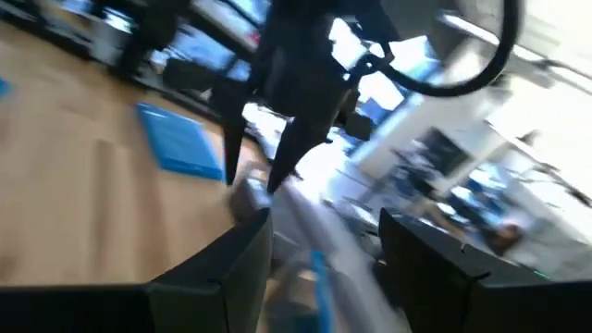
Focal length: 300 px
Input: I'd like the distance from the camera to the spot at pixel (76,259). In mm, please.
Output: 290 mm.
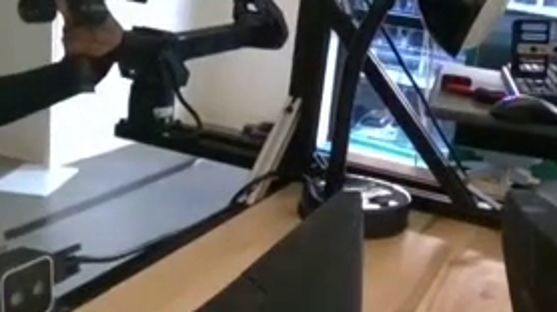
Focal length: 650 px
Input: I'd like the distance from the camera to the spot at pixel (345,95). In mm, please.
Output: 737 mm.
